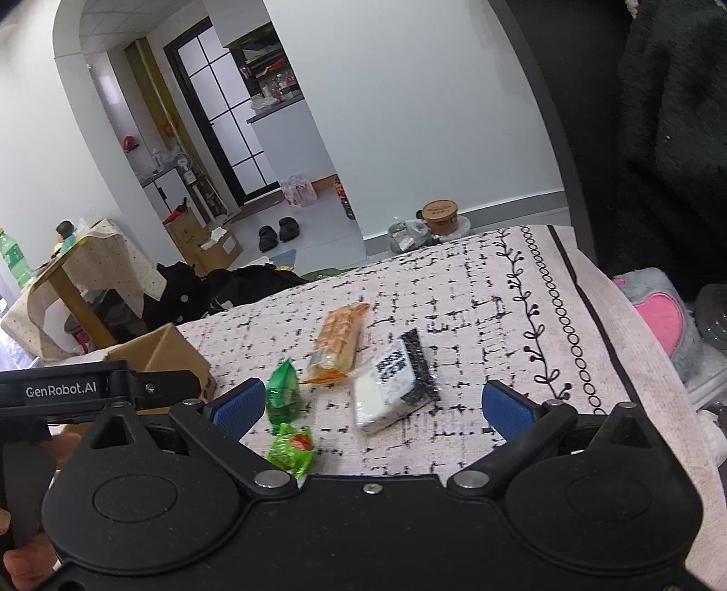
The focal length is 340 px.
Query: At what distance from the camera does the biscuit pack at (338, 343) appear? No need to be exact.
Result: 12 inches.
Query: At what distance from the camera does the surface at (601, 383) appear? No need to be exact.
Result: 7 inches.
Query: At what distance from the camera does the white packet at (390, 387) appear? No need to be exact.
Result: 9 inches.
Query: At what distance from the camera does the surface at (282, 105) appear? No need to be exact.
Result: 82 inches.
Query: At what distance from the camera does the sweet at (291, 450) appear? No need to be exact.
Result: 9 inches.
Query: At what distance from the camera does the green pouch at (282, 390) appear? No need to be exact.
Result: 10 inches.
